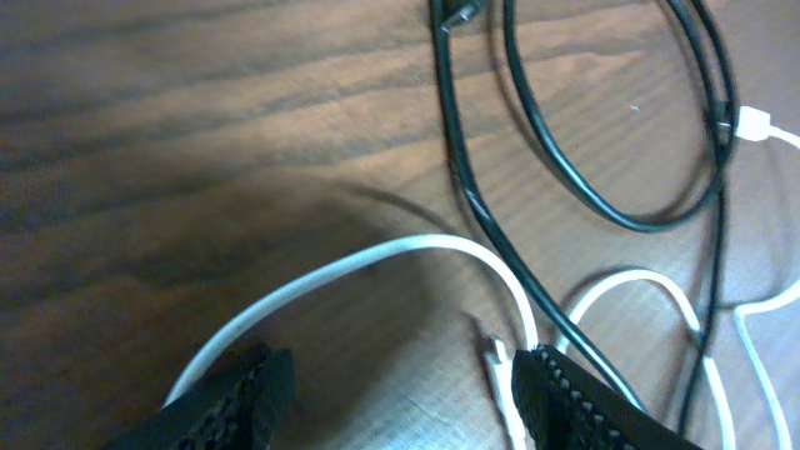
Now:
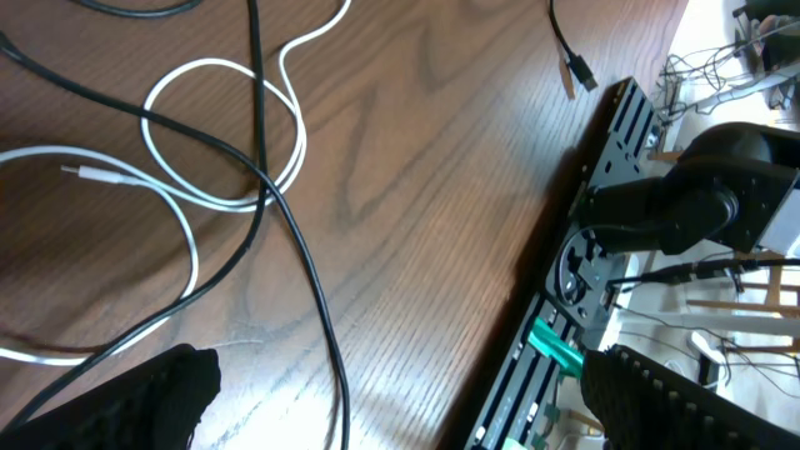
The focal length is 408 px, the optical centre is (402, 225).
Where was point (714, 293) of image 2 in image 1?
out of view
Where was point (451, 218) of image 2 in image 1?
out of view
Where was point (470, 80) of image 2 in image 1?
out of view
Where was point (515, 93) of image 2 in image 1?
out of view
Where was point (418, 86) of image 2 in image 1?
out of view
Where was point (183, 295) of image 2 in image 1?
out of view
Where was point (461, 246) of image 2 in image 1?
out of view
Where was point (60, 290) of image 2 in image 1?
out of view
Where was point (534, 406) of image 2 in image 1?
out of view
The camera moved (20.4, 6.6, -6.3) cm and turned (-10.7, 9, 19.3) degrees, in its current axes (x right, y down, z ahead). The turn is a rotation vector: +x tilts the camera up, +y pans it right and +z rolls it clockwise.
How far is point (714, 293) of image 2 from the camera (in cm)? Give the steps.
Match in image 1: out of view, so can't triangulate
Depth by eye ≈ 217.0 cm
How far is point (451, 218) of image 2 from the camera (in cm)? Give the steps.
Match in image 1: out of view, so can't triangulate
Depth by eye ≈ 32.9 cm
